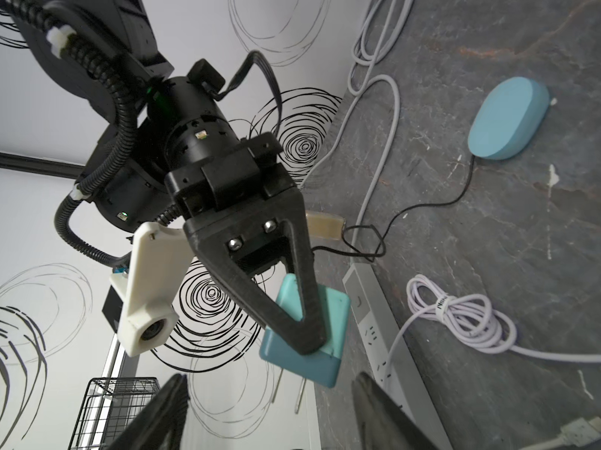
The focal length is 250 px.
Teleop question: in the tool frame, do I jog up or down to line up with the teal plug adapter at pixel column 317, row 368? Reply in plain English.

In the gripper's frame, pointing straight at the teal plug adapter at pixel column 317, row 368 requires the gripper to move down.

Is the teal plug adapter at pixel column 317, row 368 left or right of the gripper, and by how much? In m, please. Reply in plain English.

Measured sideways from the fingers, the position of the teal plug adapter at pixel column 317, row 368 is 0.024 metres right.

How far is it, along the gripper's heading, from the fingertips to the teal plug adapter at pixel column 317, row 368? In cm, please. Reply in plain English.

Along the tool axis, the teal plug adapter at pixel column 317, row 368 sits beyond the tool tip by 2.2 centimetres.

